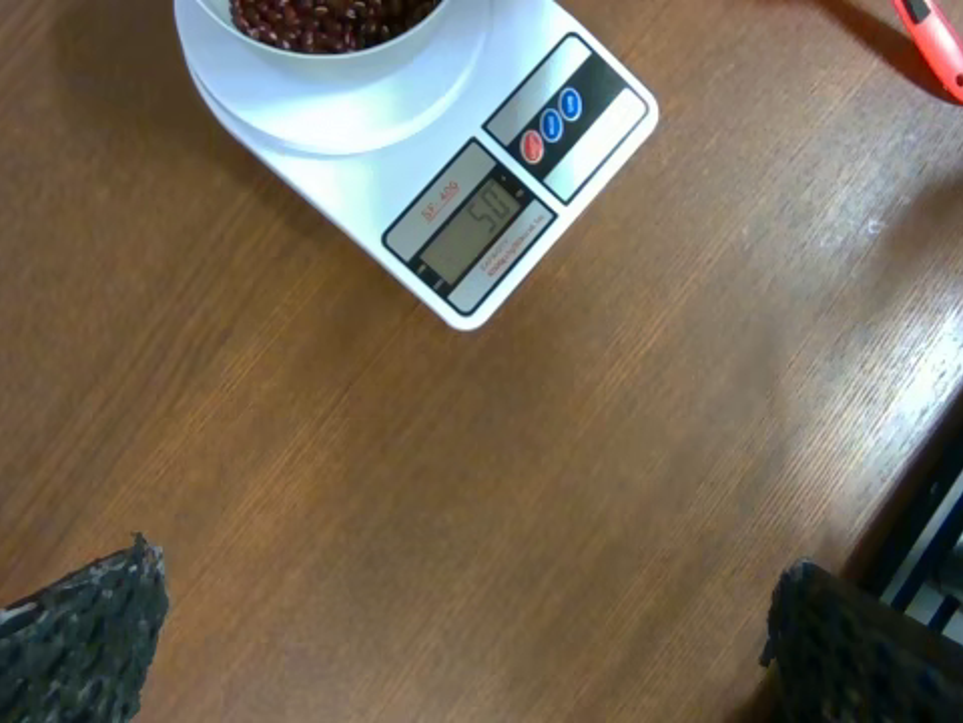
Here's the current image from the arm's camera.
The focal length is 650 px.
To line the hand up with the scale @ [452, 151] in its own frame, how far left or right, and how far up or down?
1.2 cm left, 2.6 cm up
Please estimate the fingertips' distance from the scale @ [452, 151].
approximately 25.1 cm
